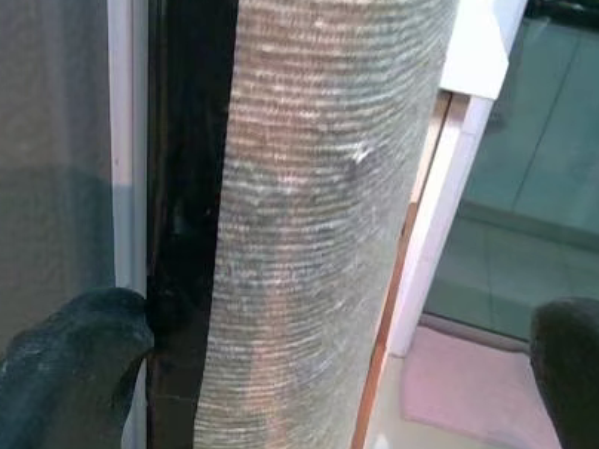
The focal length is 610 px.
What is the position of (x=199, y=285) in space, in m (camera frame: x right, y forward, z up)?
(-0.015, 0.087, -0.009)

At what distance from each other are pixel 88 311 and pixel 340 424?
6.5 cm

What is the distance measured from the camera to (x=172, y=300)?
88 millimetres

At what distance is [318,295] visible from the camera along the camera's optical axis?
98mm

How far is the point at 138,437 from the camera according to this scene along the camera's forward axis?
0.107 meters

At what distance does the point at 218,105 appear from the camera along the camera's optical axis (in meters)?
0.076

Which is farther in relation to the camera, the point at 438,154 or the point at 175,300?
the point at 438,154

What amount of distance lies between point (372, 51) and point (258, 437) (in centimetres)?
7.1

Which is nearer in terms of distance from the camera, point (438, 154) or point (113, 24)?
point (113, 24)

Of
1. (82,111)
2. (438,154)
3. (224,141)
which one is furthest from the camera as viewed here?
(438,154)

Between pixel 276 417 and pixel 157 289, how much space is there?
3.7 cm

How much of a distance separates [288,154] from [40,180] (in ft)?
0.172

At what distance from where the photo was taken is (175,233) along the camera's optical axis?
0.282 ft

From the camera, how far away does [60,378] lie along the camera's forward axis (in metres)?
0.067

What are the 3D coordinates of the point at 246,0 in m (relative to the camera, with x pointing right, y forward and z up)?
(-0.006, 0.071, 0.026)

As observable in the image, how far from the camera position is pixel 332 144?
8.3 centimetres

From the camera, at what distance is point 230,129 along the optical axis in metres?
0.078

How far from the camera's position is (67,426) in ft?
0.217

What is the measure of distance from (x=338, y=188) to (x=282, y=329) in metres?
0.025

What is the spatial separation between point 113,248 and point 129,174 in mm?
20

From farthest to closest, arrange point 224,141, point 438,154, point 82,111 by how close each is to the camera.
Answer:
point 438,154, point 82,111, point 224,141

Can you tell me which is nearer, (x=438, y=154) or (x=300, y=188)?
(x=300, y=188)

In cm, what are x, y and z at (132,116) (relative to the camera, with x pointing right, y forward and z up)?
(-2.5, 9.1, 1.6)
